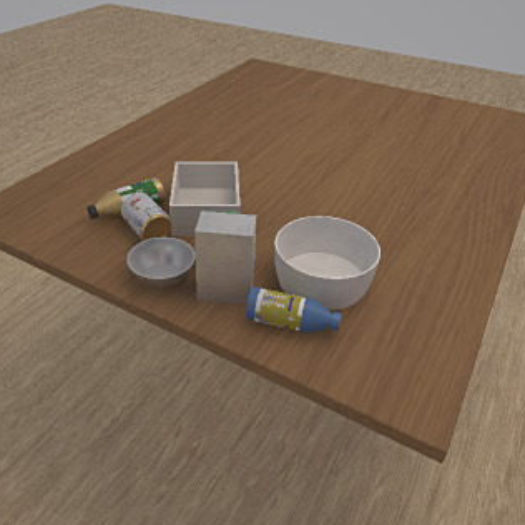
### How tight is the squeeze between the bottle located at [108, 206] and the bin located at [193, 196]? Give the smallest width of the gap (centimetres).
2.1 cm.

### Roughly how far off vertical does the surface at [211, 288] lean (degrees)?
0 deg.

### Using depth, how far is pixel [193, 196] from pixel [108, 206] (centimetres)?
21.4 cm.

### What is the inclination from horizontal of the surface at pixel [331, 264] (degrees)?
1 deg.

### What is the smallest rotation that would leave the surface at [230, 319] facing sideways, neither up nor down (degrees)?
90 deg.

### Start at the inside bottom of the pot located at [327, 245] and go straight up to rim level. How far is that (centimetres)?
8.2 cm.

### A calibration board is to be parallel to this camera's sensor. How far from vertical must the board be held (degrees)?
39 deg.

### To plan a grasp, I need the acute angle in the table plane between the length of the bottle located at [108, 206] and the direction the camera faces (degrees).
51 deg.

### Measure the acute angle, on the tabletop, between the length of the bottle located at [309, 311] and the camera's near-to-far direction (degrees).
78 deg.

